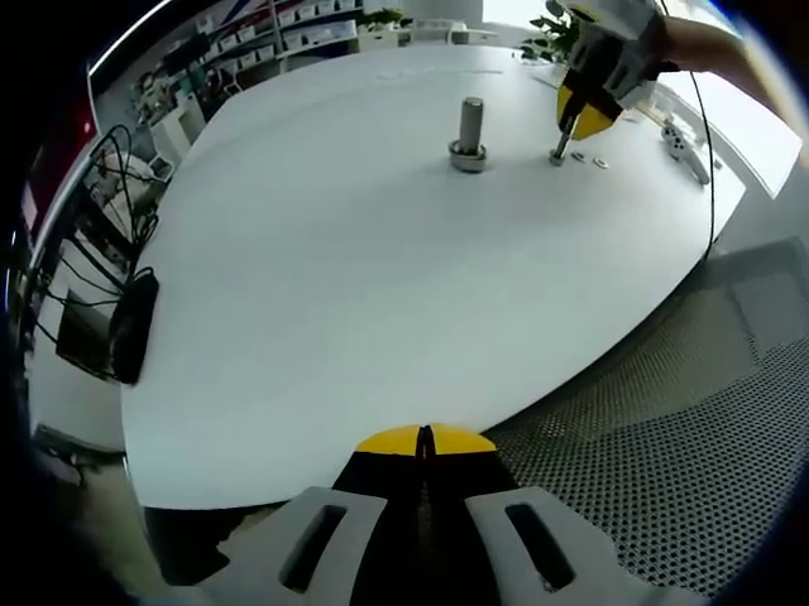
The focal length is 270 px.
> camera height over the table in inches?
5.7 in
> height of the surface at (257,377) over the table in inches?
0.0 in
